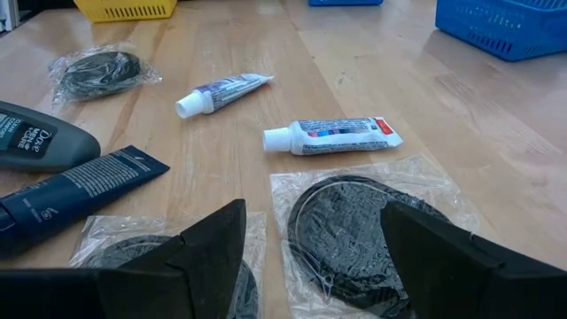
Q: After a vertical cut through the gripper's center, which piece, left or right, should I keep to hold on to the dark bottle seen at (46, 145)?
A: left
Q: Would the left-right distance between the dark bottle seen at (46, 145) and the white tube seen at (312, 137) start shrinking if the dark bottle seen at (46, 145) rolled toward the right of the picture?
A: yes
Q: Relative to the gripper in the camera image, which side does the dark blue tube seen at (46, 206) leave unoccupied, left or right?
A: right
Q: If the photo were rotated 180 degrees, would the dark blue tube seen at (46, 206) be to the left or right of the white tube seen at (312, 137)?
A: right
